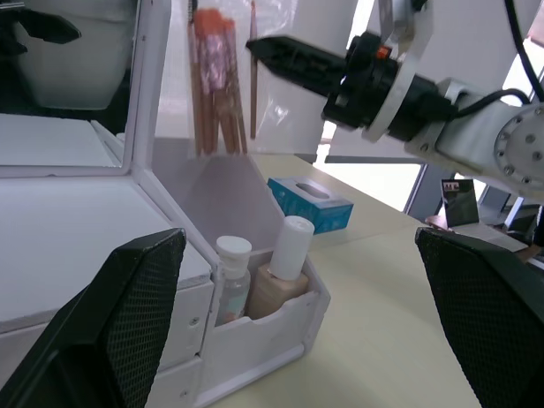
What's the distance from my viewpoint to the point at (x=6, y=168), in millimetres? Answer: About 206 mm.
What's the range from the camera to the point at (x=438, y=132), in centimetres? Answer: Around 24.7 cm.
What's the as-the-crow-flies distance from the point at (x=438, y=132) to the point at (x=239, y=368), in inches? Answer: I get 8.7 in.
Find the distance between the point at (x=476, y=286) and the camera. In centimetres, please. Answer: About 7.3 cm from the camera.
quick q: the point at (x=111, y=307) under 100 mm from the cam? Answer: yes
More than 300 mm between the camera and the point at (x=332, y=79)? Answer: no
